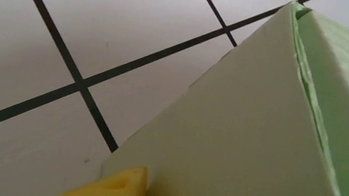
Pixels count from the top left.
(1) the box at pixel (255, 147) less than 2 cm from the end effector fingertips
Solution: No
